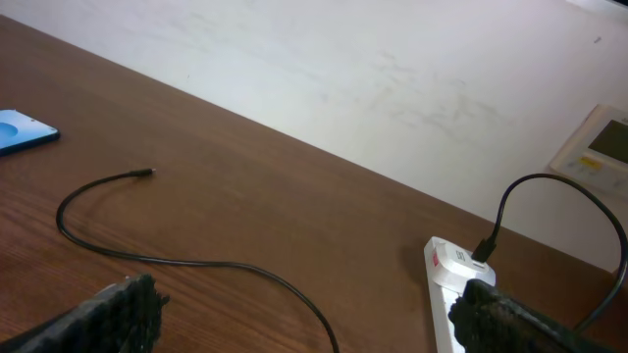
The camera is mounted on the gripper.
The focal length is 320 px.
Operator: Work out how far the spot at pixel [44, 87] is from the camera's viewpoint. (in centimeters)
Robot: Maybe 47.4 centimeters.
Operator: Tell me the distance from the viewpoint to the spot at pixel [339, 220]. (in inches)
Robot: The depth is 17.6 inches.
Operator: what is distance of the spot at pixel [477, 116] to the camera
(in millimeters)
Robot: Estimated at 554 millimeters.
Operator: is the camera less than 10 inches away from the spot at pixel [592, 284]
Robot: No
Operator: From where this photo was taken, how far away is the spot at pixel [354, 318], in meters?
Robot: It's about 0.312 meters away.
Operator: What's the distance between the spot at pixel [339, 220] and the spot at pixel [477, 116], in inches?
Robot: Straight line: 12.6 inches.
